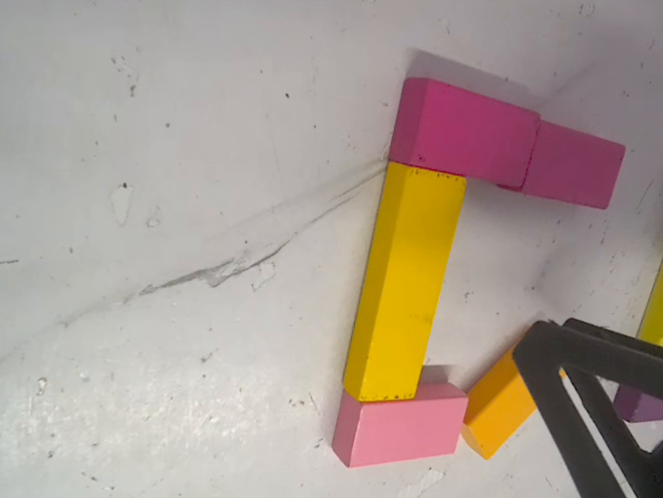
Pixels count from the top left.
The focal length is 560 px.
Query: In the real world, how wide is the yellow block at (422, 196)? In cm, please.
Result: 3.2cm
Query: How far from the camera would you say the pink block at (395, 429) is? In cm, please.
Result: 23.8cm
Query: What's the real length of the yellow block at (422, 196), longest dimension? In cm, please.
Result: 8.8cm
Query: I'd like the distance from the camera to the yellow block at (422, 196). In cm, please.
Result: 21.0cm
